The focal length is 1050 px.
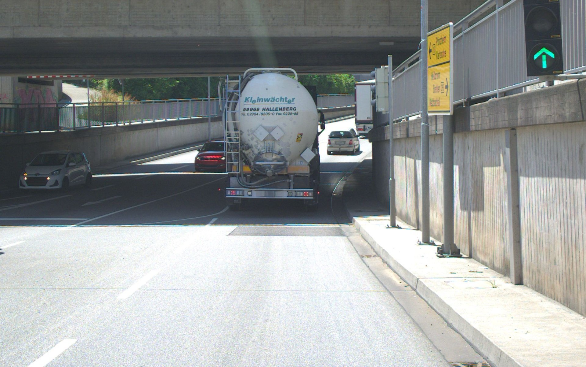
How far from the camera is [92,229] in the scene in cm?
2329

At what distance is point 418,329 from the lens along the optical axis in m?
10.1

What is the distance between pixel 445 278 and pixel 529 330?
413cm

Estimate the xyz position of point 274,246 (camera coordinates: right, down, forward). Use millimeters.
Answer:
(-309, 1230, 19354)

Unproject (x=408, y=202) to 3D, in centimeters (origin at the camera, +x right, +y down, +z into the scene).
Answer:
(272, 51, 2415)

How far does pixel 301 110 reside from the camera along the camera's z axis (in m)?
26.4

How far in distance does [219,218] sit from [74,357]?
18.1 meters

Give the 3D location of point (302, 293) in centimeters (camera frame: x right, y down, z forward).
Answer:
(14, 140, 1299)

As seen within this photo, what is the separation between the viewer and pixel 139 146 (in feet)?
193

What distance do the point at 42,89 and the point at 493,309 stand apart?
46813 mm

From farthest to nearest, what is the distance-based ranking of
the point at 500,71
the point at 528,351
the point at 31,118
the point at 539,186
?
the point at 31,118 → the point at 500,71 → the point at 539,186 → the point at 528,351

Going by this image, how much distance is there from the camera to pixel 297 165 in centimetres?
2687

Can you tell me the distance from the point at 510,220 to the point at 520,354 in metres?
5.16

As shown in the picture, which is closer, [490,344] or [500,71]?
[490,344]

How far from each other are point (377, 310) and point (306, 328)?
157 cm

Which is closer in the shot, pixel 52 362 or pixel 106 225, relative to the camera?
pixel 52 362

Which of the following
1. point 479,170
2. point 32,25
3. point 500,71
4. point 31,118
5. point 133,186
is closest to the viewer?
point 500,71

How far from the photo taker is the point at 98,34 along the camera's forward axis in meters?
29.3

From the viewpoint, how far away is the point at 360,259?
17320 millimetres

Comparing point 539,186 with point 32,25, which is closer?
point 539,186

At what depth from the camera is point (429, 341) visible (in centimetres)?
941

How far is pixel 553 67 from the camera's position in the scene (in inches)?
341

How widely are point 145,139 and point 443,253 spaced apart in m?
44.9
